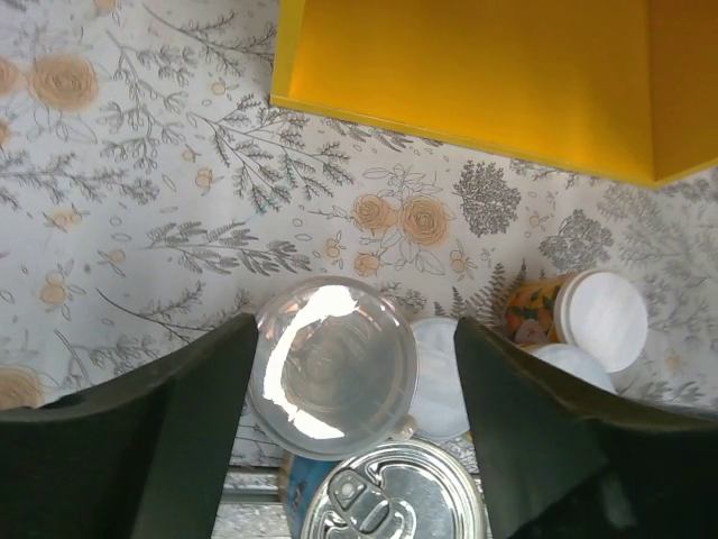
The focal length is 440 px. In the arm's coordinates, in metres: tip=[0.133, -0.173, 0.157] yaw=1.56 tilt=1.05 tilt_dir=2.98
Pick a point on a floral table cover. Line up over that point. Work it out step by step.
Floral table cover: at (168, 199)
Where the gripper would land: (342, 330)
Gap right in the picture ≈ -0.087 m
Gap up in the picture ≈ 0.089 m
Picture right, in the arm's axes = (cos(yaw), sin(yaw)) = (cos(1.56), sin(1.56)) = (0.011, 1.000)
Picture up, in the arm's axes = (-sin(yaw), cos(yaw)) = (-1.000, 0.011)
Move = gap right * picture right + gap up * picture up = -0.087 * (0.011, 1.000) + 0.089 * (-1.000, 0.011) = (-0.090, -0.086) m
New position = tip + move = (0.133, -0.173) + (-0.090, -0.086) = (0.043, -0.259) m
Length of the move = sqrt((-0.090)^2 + (-0.086)^2) = 0.124 m
Lined up to begin with (within 0.02 m)? 0.124 >= 0.02, so no
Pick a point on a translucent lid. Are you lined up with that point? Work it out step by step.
Translucent lid: at (332, 382)
Where the gripper would land: (342, 330)
Gap right in the picture ≈ -0.004 m
Gap up in the picture ≈ -0.018 m
Picture right, in the arm's axes = (cos(yaw), sin(yaw)) = (cos(1.56), sin(1.56)) = (0.011, 1.000)
Picture up, in the arm's axes = (-sin(yaw), cos(yaw)) = (-1.000, 0.011)
Move = gap right * picture right + gap up * picture up = -0.004 * (0.011, 1.000) + (-0.018) * (-1.000, 0.011) = (0.018, -0.004) m
New position = tip + move = (0.133, -0.173) + (0.018, -0.004) = (0.151, -0.177) m
Length of the move = sqrt(0.018^2 + (-0.004)^2) = 0.018 m
Lined up (within 0.02 m)? 0.018 < 0.02, so yes
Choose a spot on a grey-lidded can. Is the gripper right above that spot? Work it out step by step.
Grey-lidded can: at (405, 489)
Where the gripper would land: (342, 330)
Gap right in the picture ≈ 0.037 m
Gap up in the picture ≈ -0.069 m
Picture right, in the arm's axes = (cos(yaw), sin(yaw)) = (cos(1.56), sin(1.56)) = (0.011, 1.000)
Picture up, in the arm's axes = (-sin(yaw), cos(yaw)) = (-1.000, 0.011)
Move = gap right * picture right + gap up * picture up = 0.037 * (0.011, 1.000) + (-0.069) * (-1.000, 0.011) = (0.069, 0.036) m
New position = tip + move = (0.133, -0.173) + (0.069, 0.036) = (0.202, -0.137) m
Length of the move = sqrt(0.069^2 + 0.036^2) = 0.078 m
Lined up (within 0.02 m)? 0.078 >= 0.02, so no
